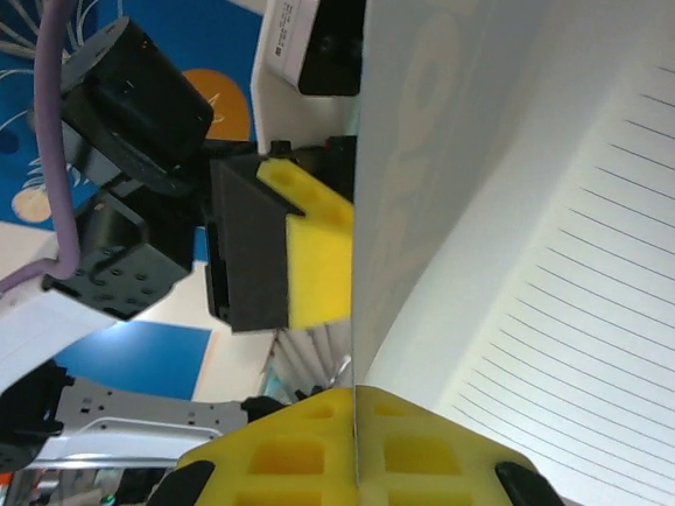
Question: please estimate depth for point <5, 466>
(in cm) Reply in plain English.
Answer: The image puts point <5, 466> at a depth of 40.1 cm.

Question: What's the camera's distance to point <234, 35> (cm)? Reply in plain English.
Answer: Looking through the camera, point <234, 35> is about 71.0 cm away.

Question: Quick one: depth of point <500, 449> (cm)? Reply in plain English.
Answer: In camera coordinates, point <500, 449> has a depth of 6.6 cm.

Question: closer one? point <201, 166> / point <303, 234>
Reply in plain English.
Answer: Between point <303, 234> and point <201, 166>, the nearer to the camera turns out to be point <303, 234>.

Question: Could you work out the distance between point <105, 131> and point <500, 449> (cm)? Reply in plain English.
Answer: Going straight from point <105, 131> to point <500, 449> covers 21.1 cm.

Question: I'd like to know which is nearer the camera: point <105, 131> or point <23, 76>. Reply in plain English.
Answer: Point <105, 131> and point <23, 76> differ in depth, and the closer of them is point <105, 131>.

